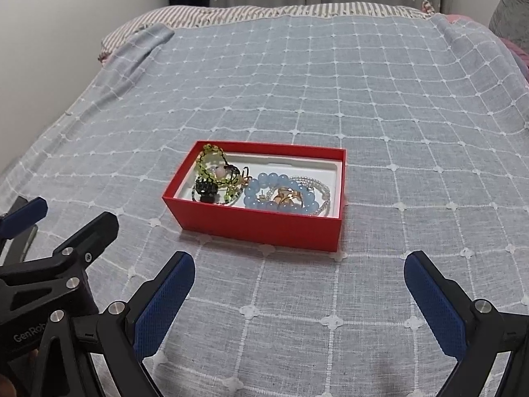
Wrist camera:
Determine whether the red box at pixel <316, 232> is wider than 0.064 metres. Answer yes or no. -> yes
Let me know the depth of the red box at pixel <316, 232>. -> approximately 22.2 centimetres
